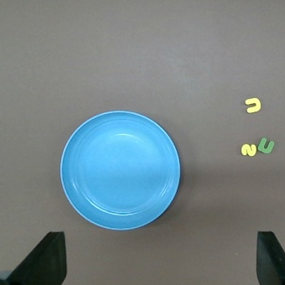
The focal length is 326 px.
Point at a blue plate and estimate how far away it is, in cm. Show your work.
Position in the image: (122, 171)
Edges: (60, 170), (180, 170)
Size in pixels = 180 - 60 = 120 px
Actual size ≈ 20.0 cm
Depth = focal length · actual size / size in pixels = 326 · 20.0 / 120 = 54.3 cm
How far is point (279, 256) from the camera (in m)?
0.124
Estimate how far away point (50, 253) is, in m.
0.133
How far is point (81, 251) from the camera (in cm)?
56.5
